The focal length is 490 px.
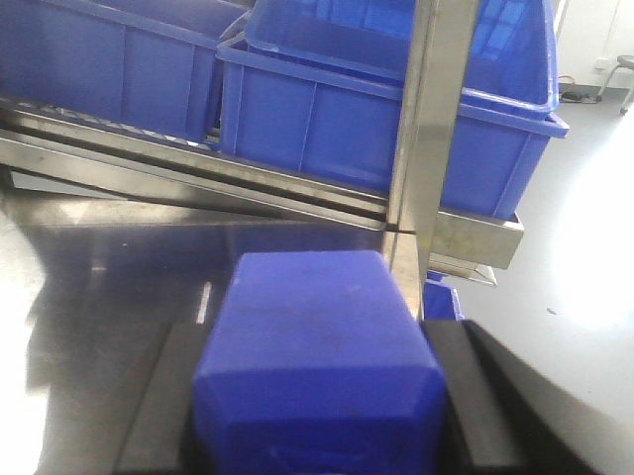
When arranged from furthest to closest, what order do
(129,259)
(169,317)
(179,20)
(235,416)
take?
1. (179,20)
2. (129,259)
3. (169,317)
4. (235,416)

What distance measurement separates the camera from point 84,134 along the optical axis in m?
0.734

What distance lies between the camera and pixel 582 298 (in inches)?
82.86

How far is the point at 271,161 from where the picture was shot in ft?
2.454

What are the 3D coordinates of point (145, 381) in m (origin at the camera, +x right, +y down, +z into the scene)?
(-0.031, 0.029, 0.090)

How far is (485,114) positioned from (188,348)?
64.3 cm

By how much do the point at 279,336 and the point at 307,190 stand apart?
64.8cm

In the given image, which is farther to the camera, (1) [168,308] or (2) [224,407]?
(1) [168,308]

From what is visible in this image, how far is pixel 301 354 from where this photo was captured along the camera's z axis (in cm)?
8.1

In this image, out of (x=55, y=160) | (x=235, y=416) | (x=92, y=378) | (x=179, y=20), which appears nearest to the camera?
(x=235, y=416)

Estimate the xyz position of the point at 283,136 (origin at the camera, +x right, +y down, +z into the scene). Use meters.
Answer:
(-0.047, -0.127, 0.728)

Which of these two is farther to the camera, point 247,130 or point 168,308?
point 247,130

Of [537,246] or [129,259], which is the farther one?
[537,246]

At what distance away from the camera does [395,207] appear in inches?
26.58

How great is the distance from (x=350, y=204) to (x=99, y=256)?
0.345m

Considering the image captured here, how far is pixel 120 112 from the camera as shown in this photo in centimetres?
78.0

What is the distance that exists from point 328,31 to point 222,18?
20.5 cm

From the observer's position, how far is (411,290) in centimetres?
55.9

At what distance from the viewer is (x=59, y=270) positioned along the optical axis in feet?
1.795

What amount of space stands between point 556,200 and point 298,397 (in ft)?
10.878

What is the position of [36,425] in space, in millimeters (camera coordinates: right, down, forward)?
(-208, 152, 371)

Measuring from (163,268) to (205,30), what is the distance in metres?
0.495

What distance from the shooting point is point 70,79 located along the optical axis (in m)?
0.761
